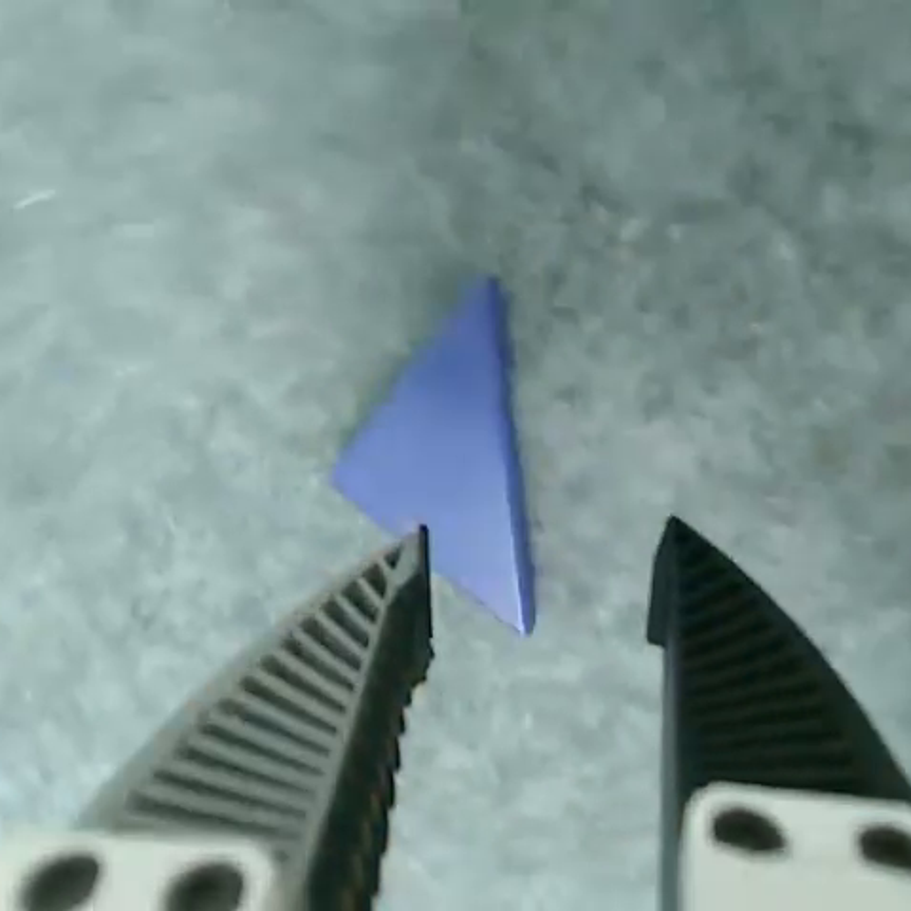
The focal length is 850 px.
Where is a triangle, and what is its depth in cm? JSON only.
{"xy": [450, 456], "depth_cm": 15.3}
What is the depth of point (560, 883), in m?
0.185
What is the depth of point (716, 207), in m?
0.140
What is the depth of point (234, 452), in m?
0.167
